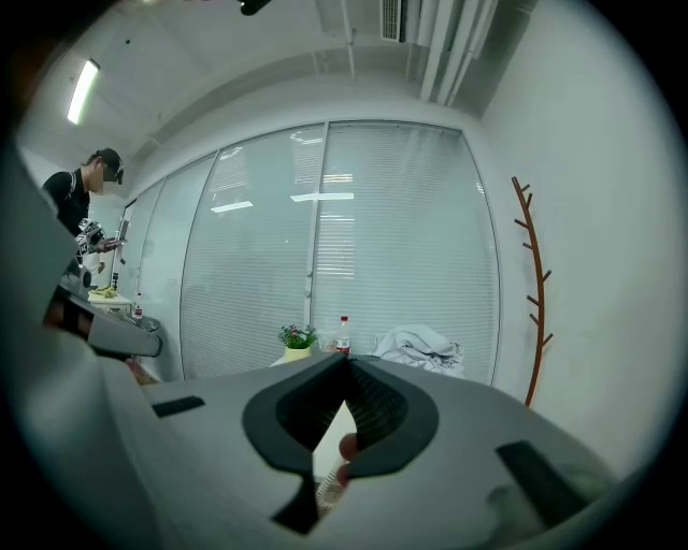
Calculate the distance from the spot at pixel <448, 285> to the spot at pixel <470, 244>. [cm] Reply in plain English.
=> In the real scene, the spot at pixel <448, 285> and the spot at pixel <470, 244> are separated by 28.7 centimeters, point to point.
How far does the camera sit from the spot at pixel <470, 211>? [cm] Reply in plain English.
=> The range from the camera to the spot at pixel <470, 211> is 81.6 centimeters.
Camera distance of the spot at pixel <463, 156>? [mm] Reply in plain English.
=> The camera is separated from the spot at pixel <463, 156> by 875 millimeters.
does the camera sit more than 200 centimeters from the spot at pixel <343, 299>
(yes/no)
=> no
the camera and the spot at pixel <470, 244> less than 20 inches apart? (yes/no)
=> no
